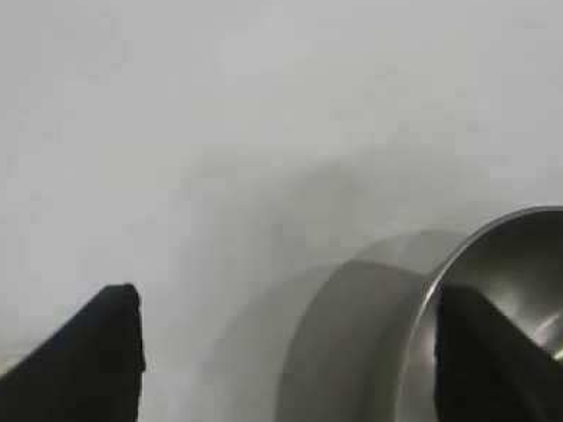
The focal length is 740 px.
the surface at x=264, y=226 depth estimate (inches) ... 15.4
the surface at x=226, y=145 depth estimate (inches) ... 15.6
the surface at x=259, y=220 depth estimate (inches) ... 15.4
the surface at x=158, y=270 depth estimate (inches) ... 14.3
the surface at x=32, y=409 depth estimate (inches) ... 3.3
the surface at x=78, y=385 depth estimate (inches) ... 3.5
